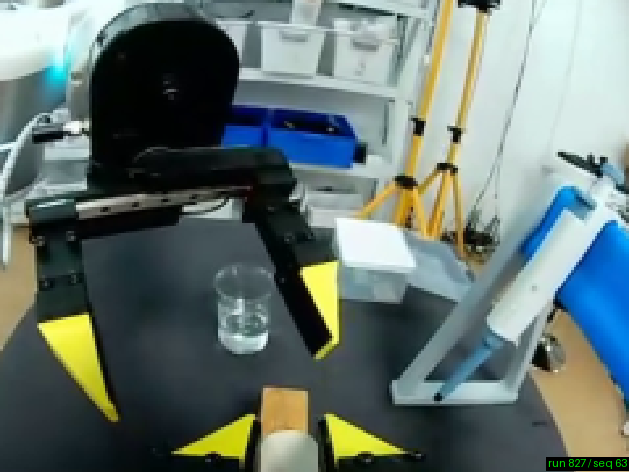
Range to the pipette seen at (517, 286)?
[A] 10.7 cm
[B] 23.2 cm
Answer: [B]
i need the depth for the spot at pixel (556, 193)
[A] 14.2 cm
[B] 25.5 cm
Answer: [B]
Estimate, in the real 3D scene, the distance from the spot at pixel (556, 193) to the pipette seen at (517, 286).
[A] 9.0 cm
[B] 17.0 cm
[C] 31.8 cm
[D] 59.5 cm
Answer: [A]
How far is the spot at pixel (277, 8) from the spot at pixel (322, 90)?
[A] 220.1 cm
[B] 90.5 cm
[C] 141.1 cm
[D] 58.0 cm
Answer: [D]
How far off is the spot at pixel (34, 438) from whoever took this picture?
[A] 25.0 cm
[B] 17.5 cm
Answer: [A]
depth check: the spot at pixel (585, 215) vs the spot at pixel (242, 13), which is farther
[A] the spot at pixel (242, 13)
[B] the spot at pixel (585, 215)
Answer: [A]
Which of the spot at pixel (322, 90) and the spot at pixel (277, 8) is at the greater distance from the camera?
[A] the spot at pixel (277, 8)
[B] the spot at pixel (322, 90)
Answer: [B]
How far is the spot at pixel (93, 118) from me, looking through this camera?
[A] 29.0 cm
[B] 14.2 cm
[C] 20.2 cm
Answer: [B]
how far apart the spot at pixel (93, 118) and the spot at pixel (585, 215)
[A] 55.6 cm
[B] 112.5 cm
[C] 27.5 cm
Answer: [C]
